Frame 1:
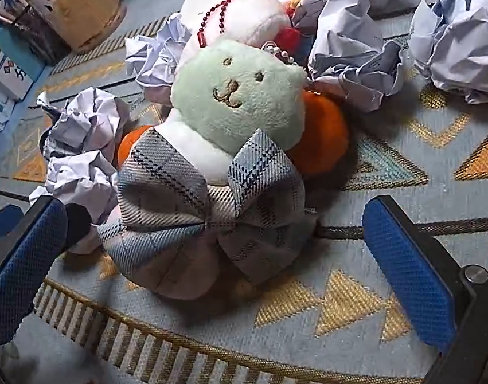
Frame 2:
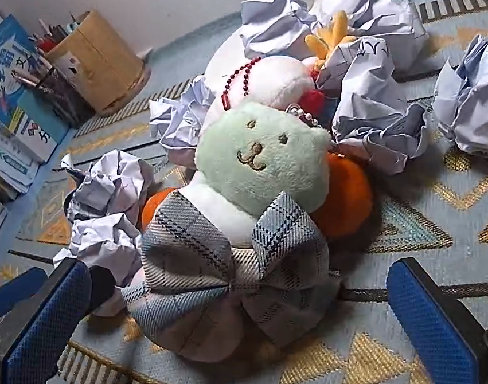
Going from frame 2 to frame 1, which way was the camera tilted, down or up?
Down.
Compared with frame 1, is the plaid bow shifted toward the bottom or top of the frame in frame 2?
Bottom.
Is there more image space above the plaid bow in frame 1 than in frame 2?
No.
